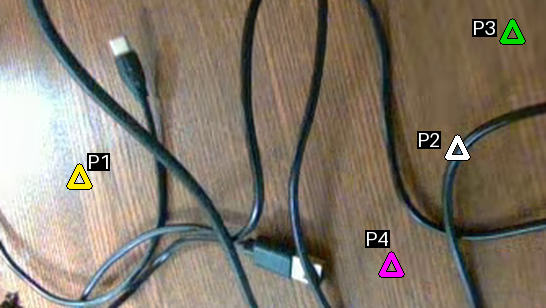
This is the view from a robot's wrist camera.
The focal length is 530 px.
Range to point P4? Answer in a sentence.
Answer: Relative to the camera, point P4 sits at a depth of 20.0cm.
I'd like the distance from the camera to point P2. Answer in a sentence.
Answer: The z-distance from the camera to point P2 is 18.5cm.
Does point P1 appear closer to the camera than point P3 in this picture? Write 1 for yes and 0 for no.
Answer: 0
